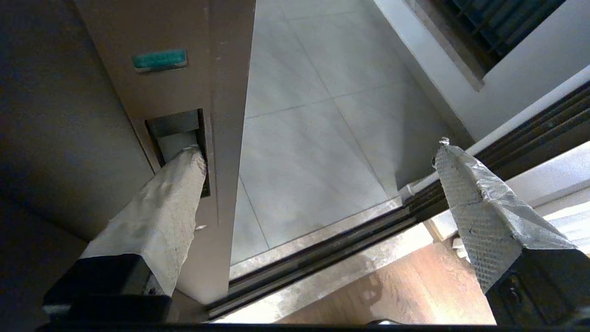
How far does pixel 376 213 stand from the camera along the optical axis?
126.9 cm

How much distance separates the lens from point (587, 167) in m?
0.735

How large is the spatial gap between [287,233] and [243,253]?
186 mm

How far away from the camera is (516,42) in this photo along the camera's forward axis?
1.334m

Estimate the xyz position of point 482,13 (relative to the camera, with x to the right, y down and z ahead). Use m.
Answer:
(0.884, -0.741, 1.393)

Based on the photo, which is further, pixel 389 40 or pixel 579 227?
pixel 389 40

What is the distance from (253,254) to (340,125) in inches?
28.74

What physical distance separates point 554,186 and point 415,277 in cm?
58.5

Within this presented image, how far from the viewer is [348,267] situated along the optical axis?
1135 mm

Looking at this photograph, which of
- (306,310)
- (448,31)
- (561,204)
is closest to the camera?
(561,204)

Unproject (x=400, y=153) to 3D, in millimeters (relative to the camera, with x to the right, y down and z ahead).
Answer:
(515, -83, 1457)

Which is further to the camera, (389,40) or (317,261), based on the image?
(389,40)

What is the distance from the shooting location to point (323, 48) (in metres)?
1.647

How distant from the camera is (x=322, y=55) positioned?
1.623 m

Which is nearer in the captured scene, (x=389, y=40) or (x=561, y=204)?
(x=561, y=204)

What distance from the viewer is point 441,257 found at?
1252 millimetres

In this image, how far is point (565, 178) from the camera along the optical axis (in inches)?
30.81

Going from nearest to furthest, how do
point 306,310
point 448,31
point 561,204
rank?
1. point 561,204
2. point 306,310
3. point 448,31

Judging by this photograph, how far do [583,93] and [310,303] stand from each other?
97.4cm

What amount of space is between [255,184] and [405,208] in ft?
2.131

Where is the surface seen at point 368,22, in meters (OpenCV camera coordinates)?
(0.441, -0.899, 1.802)

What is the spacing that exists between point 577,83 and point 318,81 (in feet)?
3.458

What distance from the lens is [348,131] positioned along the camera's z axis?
4.748ft
